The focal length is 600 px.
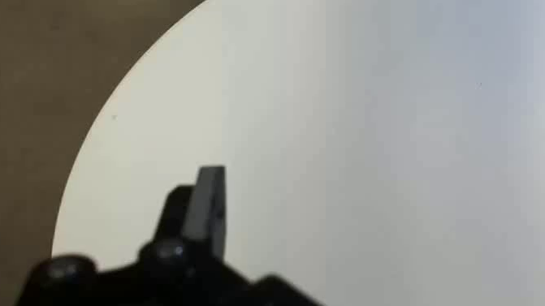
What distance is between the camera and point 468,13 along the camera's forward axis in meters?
0.40

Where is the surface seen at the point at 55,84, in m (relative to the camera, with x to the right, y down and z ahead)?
(-0.533, -0.171, 1.461)

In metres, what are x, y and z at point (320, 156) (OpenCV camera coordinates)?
(0.035, 0.002, 0.440)

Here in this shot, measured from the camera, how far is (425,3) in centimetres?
40.3

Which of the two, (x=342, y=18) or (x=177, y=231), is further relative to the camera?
(x=342, y=18)

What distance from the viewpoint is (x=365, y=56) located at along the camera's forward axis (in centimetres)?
41.6

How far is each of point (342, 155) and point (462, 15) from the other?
0.423ft

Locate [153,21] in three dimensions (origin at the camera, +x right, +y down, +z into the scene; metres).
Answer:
(-0.281, -0.311, 1.392)

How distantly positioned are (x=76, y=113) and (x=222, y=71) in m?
1.14

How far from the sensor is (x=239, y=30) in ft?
1.38

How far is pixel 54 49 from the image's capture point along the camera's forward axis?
4.708 feet

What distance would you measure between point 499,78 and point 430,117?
0.177 ft

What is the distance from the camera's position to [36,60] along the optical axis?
4.748 feet

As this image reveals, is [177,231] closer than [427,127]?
Yes

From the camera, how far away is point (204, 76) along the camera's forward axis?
16.94 inches

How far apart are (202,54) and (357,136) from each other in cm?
12.7

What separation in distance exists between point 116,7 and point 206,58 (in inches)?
41.41

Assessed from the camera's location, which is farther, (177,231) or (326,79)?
(326,79)

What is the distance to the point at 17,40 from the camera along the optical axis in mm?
1437

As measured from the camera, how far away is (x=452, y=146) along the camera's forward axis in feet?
1.41

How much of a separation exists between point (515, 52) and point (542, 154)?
7.6cm
